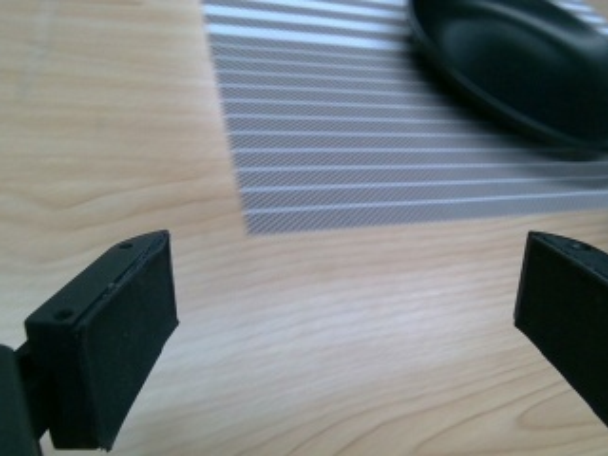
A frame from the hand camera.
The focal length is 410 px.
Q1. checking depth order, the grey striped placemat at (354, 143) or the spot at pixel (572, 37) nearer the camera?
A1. the grey striped placemat at (354, 143)

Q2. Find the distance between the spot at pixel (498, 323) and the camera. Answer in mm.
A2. roughly 190mm

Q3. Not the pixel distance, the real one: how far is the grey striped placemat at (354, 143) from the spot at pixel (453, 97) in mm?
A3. roughly 102mm

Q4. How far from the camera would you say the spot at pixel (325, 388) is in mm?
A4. roughly 155mm

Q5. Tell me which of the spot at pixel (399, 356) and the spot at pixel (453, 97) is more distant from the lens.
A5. the spot at pixel (453, 97)

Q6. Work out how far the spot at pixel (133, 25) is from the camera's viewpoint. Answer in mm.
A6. roughly 246mm

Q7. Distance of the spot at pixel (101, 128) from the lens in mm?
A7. roughly 198mm

